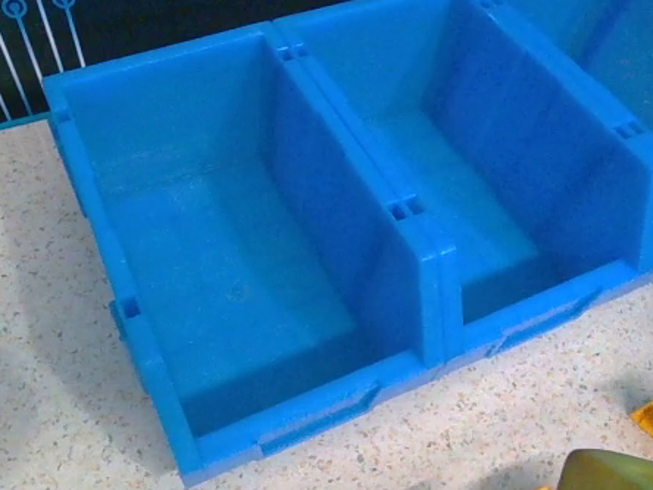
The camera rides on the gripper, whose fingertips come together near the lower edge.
Q: Forward distance along the approach axis, fingertips to the blue tray at (300, 124)? No need to be exact. Say it as you would aloud.
A: thirty centimetres
Q: Which side would I find the blue tray at (300, 124) on relative to my fingers, left or right?
A: right
